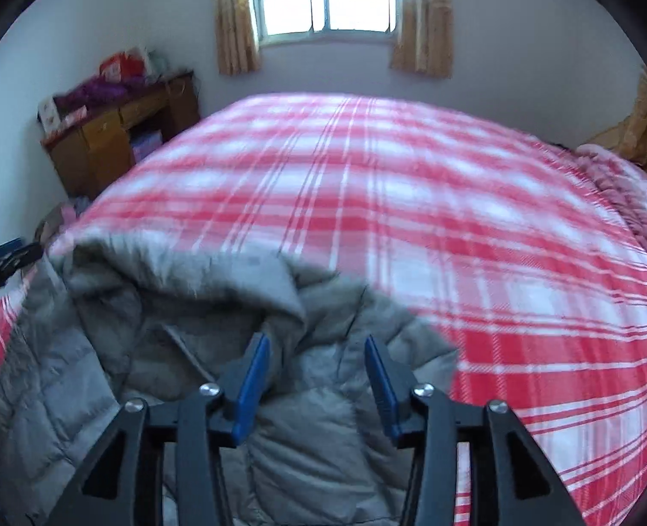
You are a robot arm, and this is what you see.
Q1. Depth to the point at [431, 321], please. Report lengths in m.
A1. 0.24 metres or so.

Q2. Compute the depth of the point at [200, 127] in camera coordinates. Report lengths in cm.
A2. Estimated at 74 centimetres.

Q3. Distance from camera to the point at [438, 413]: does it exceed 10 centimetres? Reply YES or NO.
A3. NO

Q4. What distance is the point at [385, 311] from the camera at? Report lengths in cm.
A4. Approximately 21 centimetres.

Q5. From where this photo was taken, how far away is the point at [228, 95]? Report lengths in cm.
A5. I'd say 181 centimetres.

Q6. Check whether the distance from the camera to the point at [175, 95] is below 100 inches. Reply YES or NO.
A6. YES

